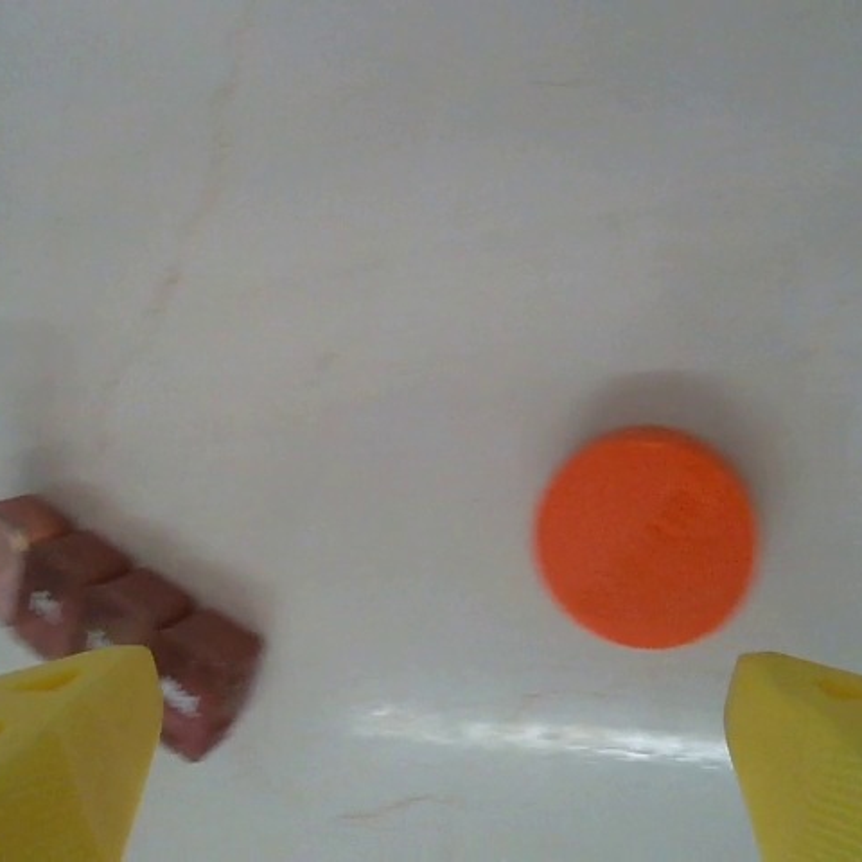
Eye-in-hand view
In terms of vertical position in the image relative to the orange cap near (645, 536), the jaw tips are further down.
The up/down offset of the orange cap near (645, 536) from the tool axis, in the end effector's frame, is 0.020m down.
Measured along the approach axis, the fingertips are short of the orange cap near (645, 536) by 0.063m.
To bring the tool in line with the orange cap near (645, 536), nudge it right.
